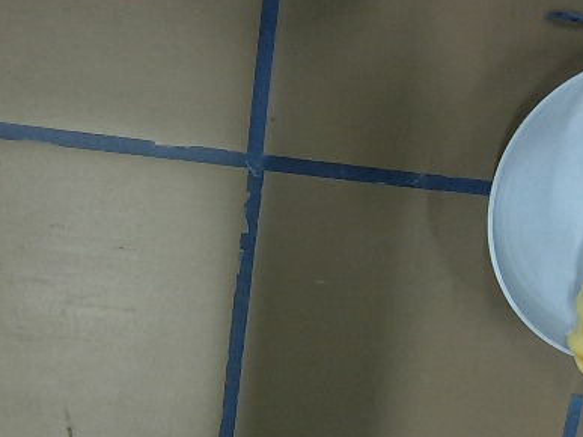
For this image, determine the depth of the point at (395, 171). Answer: 44.8 cm.
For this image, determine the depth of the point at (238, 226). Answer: 45.0 cm.
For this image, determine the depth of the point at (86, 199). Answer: 44.2 cm.
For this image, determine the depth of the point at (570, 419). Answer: 48.7 cm.
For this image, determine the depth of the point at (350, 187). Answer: 44.9 cm.
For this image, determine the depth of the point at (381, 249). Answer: 45.7 cm.
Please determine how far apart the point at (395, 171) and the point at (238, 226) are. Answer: 10.7 cm.
